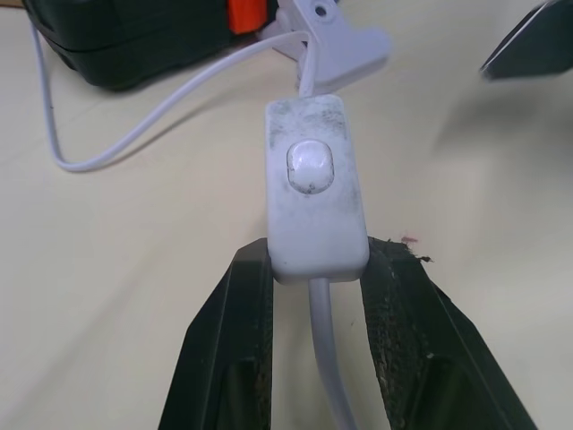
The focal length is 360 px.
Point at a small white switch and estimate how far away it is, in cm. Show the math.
Pixel: (312, 188)
Edges: (288, 168), (332, 165)
Size in pixels = sqrt((332 - 288)^2 + (168 - 165)^2) = 44 px
Physical size ≈ 1.1 cm
Depth = focal length * physical size / size in pixels = 360 * 1.1 / 44 = 9.0 cm
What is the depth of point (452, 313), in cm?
6.4
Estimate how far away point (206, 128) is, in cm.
22.0
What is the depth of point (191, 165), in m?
0.201
